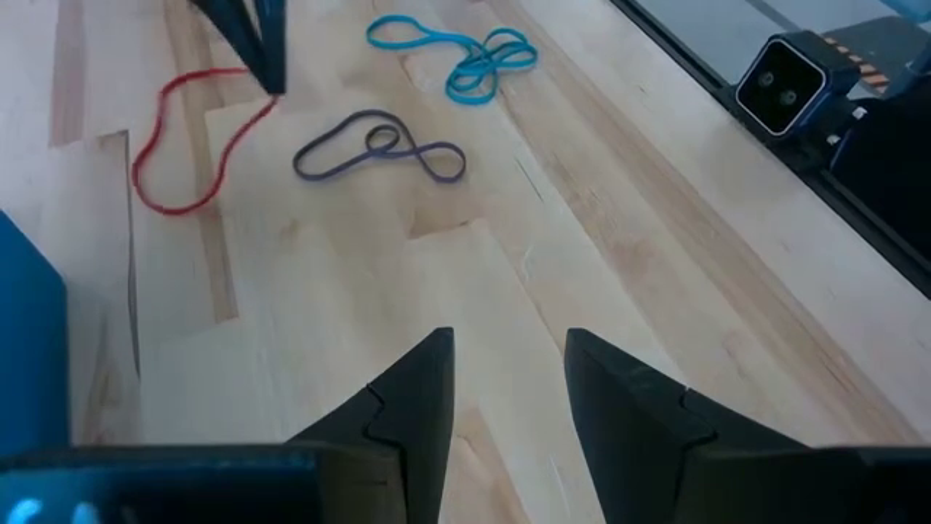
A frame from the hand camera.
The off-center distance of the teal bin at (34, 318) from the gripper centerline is seven inches to the left.
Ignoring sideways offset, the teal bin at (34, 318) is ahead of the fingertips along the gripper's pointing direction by three inches.
